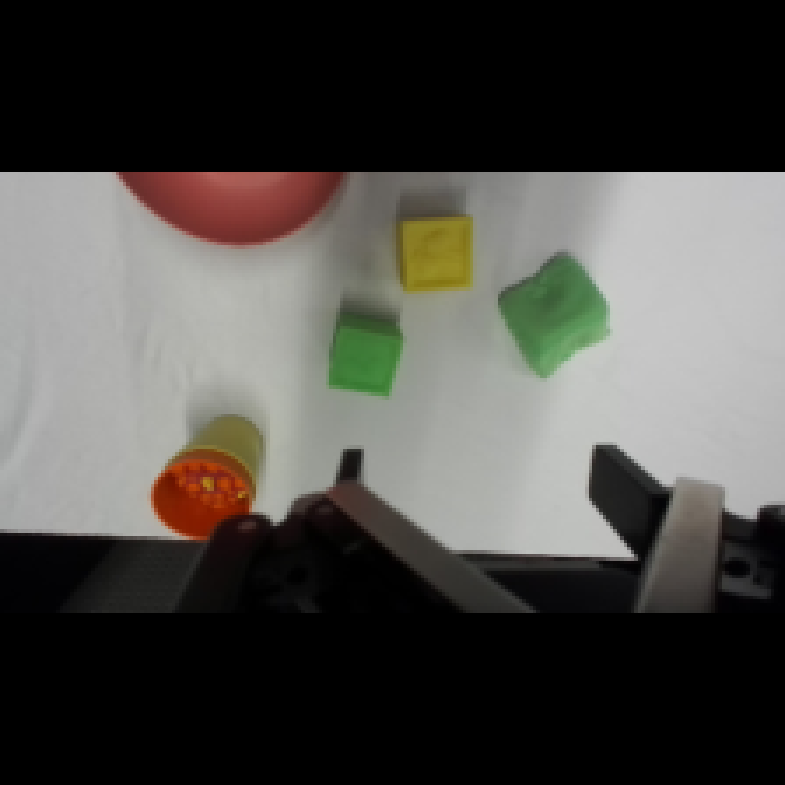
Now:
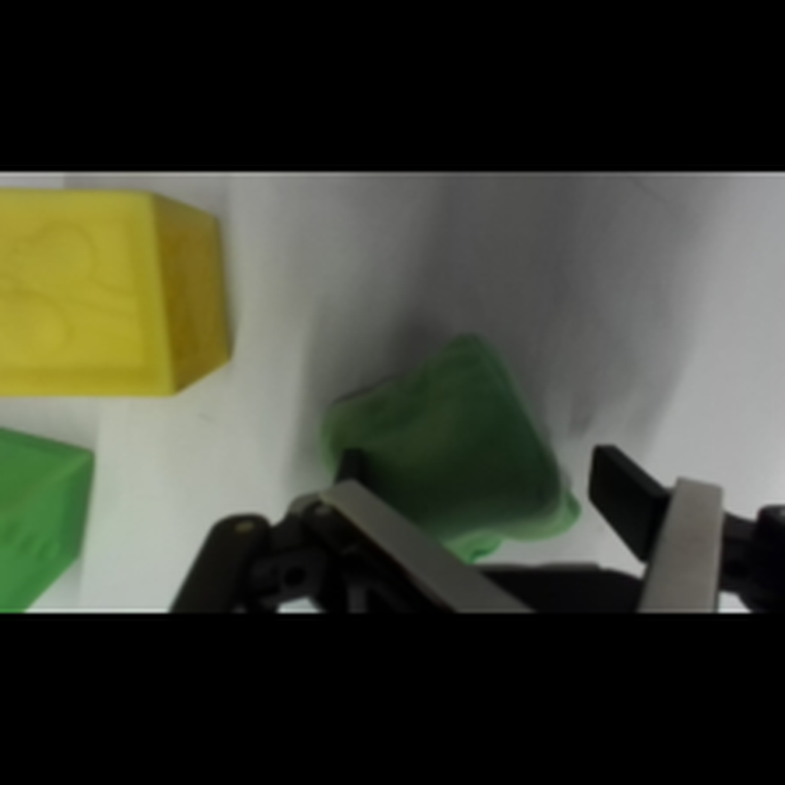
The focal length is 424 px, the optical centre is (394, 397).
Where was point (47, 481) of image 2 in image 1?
[399, 330]
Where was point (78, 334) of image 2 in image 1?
[441, 267]
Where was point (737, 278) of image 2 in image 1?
[675, 221]
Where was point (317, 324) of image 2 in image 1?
[495, 257]
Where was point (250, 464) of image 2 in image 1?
[464, 322]
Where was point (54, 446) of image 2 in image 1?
[386, 320]
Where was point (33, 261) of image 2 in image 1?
[430, 243]
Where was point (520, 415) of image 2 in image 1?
[588, 284]
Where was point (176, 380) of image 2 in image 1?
[470, 281]
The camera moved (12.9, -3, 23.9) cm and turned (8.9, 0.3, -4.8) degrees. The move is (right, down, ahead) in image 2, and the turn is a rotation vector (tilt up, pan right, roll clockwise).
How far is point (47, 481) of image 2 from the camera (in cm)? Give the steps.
Match in image 1: (399, 330)
Lens distortion: small
With the camera's turn undone = (399, 330) rotated by (-8.9, -0.3, 4.8) degrees = (400, 397)
Shift in x = 400 - 47 = 353 px
Pixels from centre = 400 - 394 = 6 px
Depth = (focal length · move right - pixels from centre · move ahead) / shift = (424 · 12.9 - 6 · 23.9) / 353 = (5469.6 - 143.4) / 353 = 5326.2 / 353 = 15.1 cm
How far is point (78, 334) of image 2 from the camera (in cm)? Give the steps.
Match in image 1: (441, 267)
Lens distortion: small
With the camera's turn undone = (441, 267) rotated by (-8.9, -0.3, 4.8) degrees = (445, 340)
Shift in x = 445 - 78 = 367 px
Pixels from centre = 445 - 394 = 51 px
Depth = (focal length · move right - pixels from centre · move ahead) / shift = (424 · 12.9 - 51 · 23.9) / 367 = (5469.6 - 1218.9) / 367 = 4250.7 / 367 = 11.6 cm
